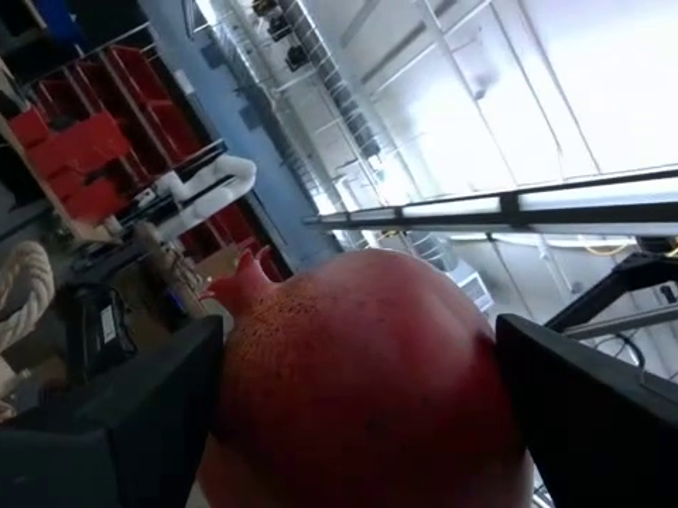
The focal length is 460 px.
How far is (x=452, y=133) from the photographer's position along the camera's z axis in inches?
129.35

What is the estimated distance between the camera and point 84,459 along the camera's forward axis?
0.05 m

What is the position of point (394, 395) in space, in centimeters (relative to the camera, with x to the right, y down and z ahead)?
(1.0, 2.5, 8.2)

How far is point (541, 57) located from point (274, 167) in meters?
2.59

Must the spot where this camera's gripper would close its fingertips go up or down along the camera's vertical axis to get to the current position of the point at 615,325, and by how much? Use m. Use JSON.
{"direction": "down", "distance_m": 0.102}

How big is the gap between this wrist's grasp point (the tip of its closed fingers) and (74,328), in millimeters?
800

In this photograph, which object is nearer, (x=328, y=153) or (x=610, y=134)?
(x=610, y=134)

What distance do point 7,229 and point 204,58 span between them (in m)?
2.76

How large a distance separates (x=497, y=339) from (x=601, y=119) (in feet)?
8.33

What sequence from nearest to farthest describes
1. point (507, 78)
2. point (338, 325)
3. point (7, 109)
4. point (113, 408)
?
point (113, 408) → point (338, 325) → point (7, 109) → point (507, 78)

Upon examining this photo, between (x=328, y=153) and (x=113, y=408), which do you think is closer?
(x=113, y=408)

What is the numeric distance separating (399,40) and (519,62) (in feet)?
3.64

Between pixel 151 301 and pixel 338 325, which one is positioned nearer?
pixel 338 325

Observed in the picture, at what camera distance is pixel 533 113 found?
2566 millimetres

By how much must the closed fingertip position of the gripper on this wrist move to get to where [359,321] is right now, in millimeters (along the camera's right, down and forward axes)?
(-2, -7, -24)

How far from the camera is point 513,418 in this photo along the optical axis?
92 millimetres

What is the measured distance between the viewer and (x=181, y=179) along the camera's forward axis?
7.638ft

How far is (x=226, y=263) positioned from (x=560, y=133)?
6.720 feet

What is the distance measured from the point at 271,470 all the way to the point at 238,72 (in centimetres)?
457.5

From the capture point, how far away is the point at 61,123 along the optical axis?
6.170 feet

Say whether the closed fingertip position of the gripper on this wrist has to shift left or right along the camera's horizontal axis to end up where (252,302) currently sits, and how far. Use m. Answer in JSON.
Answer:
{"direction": "left", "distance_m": 0.025}

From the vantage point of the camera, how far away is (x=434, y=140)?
3509 mm

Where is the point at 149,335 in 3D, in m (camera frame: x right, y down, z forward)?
(-0.959, 0.410, 2.266)

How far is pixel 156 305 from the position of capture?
2295 mm

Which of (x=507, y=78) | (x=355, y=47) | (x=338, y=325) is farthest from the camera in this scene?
(x=355, y=47)

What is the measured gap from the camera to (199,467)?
0.314 feet

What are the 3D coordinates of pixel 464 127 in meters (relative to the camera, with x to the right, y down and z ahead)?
(0.850, -0.862, 3.148)
